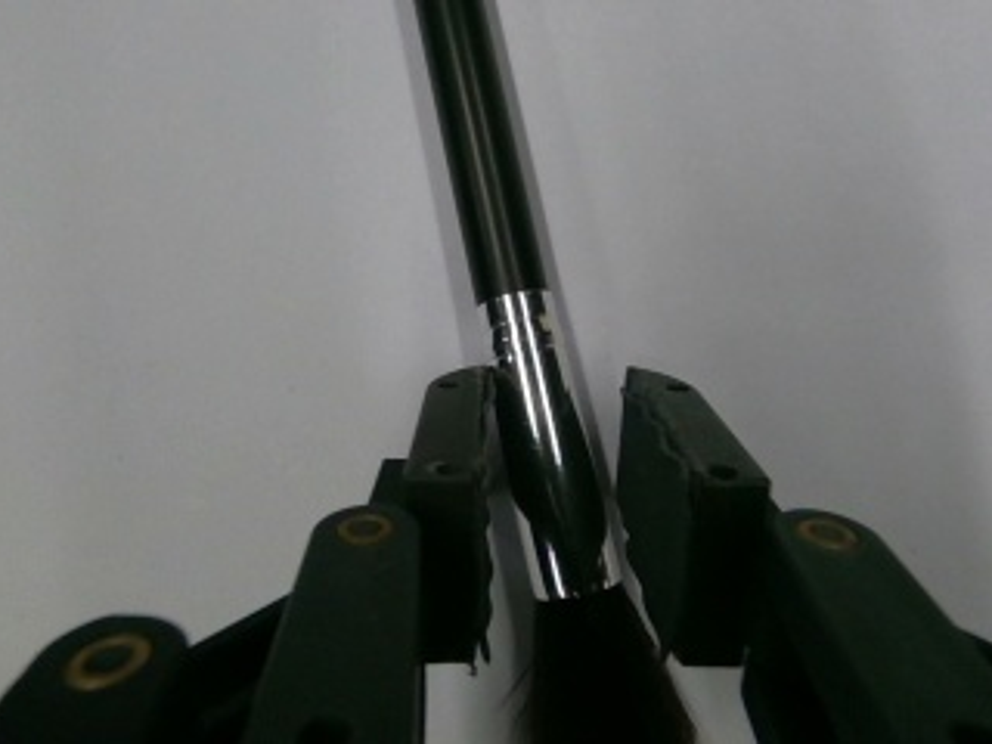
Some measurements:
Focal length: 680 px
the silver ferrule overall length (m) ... 0.04
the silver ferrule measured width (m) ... 0.01
